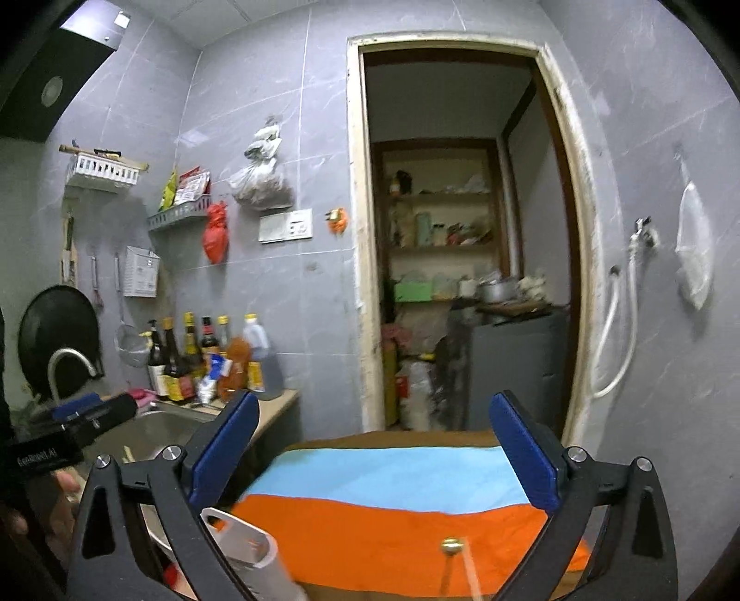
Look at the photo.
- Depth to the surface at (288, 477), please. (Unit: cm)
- 42.3 centimetres.
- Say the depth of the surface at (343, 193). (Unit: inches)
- 29.8 inches.
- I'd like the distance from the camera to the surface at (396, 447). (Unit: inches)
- 19.8 inches.
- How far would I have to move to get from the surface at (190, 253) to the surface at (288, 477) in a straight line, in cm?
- 83.5 centimetres.
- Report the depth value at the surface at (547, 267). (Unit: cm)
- 129.7 centimetres.
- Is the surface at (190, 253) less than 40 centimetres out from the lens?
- Nope.
